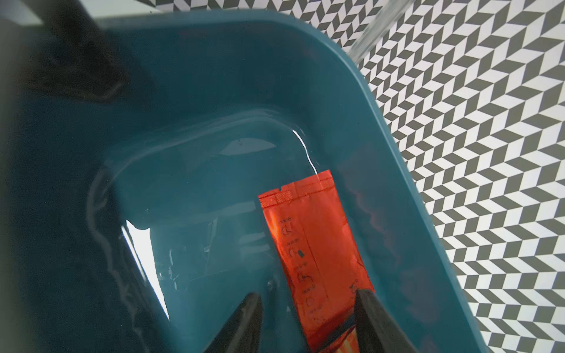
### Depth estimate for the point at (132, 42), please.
About 7.6 centimeters

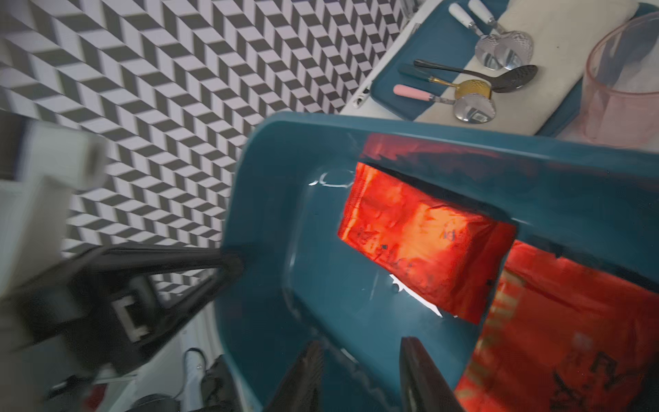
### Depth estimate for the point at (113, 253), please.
About 14.3 centimeters

